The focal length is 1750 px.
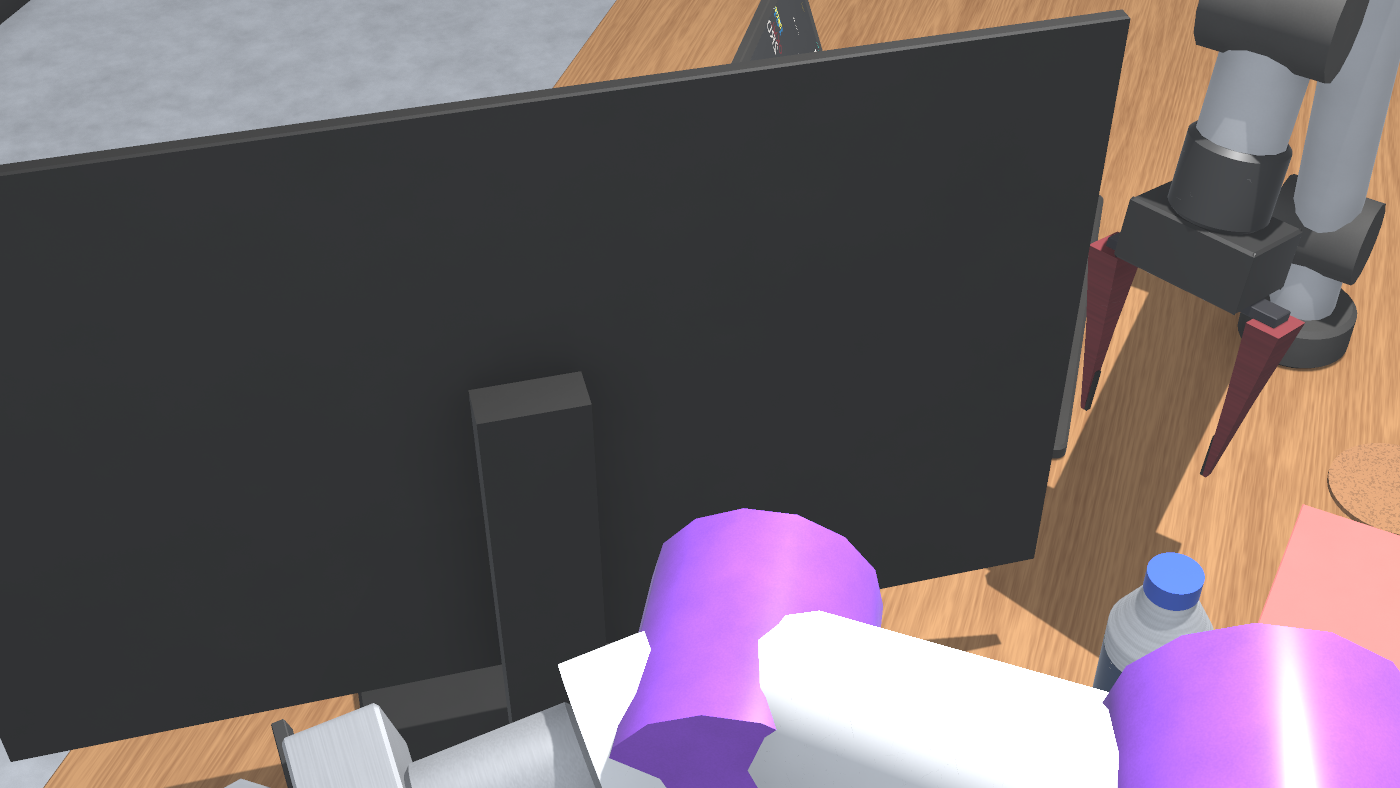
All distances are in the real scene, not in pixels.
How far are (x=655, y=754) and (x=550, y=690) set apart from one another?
0.290 metres

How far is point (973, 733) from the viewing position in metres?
0.584

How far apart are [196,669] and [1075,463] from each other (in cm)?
60.2

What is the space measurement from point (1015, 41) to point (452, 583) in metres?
0.399

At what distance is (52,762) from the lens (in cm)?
188.1

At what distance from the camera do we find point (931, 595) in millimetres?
1111

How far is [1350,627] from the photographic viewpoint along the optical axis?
1.049m

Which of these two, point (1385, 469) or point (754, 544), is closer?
point (754, 544)

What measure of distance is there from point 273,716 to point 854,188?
48.9 centimetres

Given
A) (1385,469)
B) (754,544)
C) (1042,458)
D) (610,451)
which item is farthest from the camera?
(1385,469)

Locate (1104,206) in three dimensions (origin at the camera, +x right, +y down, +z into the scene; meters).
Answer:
(0.330, -0.153, 1.427)

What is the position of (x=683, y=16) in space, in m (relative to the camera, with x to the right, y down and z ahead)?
(-0.016, -0.359, 1.661)

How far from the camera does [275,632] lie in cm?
91.2

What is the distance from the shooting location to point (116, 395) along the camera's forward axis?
0.788 m

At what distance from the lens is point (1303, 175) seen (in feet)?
3.894

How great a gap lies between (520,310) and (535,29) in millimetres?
2315

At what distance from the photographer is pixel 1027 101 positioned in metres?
0.811

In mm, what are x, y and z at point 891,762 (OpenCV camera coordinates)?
(66, 127, 605)

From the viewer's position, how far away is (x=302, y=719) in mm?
1039

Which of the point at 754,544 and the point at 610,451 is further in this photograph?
the point at 610,451

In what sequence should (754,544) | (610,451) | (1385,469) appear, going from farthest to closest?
(1385,469) > (610,451) > (754,544)

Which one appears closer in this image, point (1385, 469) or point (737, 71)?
point (737, 71)

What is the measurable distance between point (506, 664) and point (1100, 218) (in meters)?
0.689
